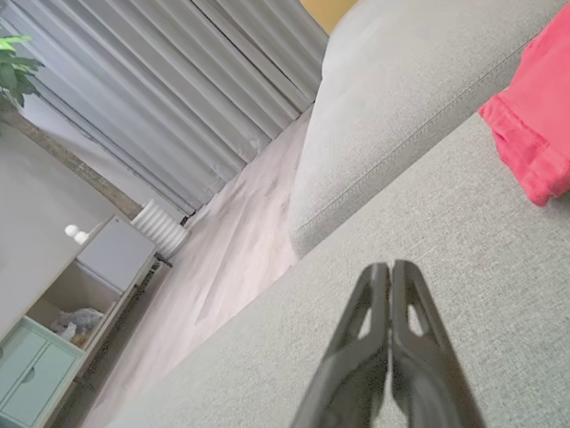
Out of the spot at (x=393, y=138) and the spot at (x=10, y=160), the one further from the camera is the spot at (x=10, y=160).
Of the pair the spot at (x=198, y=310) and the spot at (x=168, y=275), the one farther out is the spot at (x=168, y=275).
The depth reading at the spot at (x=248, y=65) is 375 centimeters.
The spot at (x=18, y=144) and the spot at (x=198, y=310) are 222 centimeters apart.
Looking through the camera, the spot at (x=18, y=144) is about 361 centimeters away.
